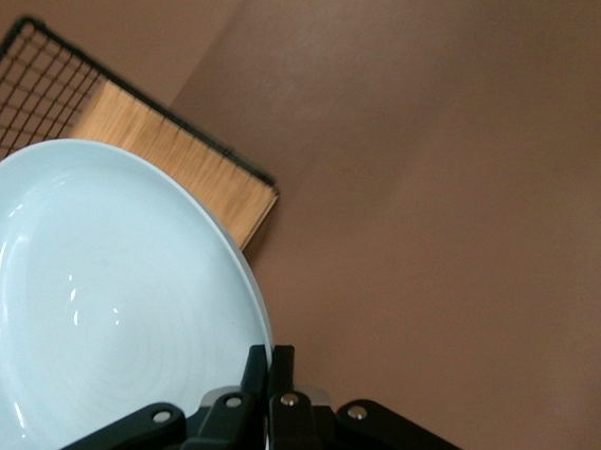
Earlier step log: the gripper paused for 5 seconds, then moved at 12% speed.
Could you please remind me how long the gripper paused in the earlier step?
5 seconds
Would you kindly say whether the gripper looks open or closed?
The gripper looks closed, with its two fingertips close together.
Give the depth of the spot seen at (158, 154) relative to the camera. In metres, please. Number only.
0.300
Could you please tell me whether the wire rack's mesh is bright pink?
No, the wire mesh is actually dark, close to black.
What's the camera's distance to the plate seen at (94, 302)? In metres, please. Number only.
0.177
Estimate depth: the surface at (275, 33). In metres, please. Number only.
0.451
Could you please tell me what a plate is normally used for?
Serving or holding food
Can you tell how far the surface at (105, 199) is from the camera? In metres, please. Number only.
0.162
